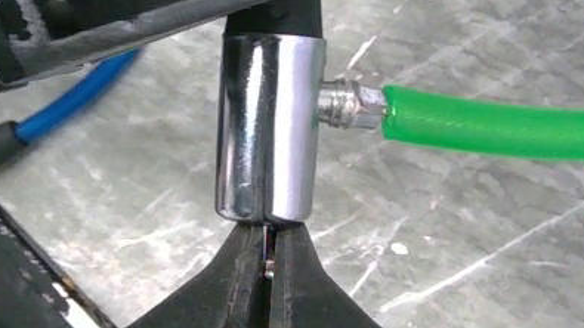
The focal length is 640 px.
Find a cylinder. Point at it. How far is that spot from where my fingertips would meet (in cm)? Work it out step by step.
Where the fingertips would meet: pixel (273, 230), depth ≈ 14.9 cm
Cylinder: pixel (271, 62), depth ≈ 12.9 cm
Ahead = object depth - fingertip depth = 12.9 - 14.9 = -2.0 cm
Right of the fingertips ≈ 0.0 cm
Down from the fingertips ≈ -3.6 cm
Distance = sqrt(ahead^2 + right^2 + down^2) = sqrt((-2.0)^2 + 0.0^2 + (-3.6)^2) = 4.1 cm
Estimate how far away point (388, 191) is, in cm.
34.0
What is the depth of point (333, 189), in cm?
34.7
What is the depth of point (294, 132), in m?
0.130
